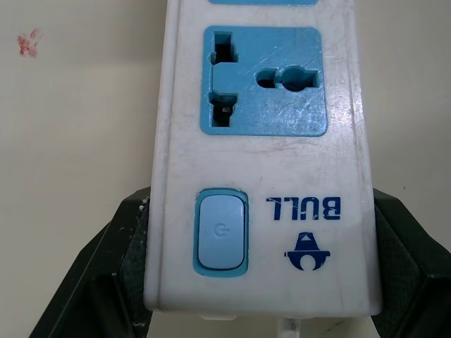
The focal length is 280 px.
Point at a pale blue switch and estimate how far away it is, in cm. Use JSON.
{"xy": [221, 213], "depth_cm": 7.1}
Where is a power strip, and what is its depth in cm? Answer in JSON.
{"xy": [262, 228], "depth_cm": 7.0}
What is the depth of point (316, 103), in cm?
7.7
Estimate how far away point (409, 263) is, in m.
0.06
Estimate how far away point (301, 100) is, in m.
0.08
